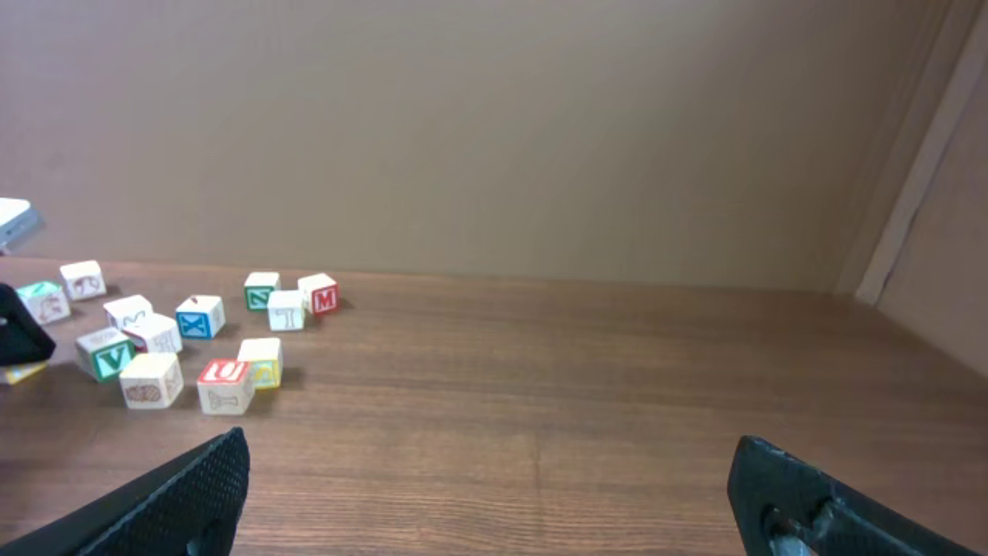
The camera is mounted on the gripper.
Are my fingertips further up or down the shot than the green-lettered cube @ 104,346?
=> down
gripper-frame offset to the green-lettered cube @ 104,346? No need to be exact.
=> 310 mm to the left / 144 mm down / 263 mm forward
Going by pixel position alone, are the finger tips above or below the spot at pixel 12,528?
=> above
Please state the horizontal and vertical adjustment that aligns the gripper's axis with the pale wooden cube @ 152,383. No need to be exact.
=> 252 mm to the left / 155 mm down
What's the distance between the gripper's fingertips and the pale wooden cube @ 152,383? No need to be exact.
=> approximately 374 mm
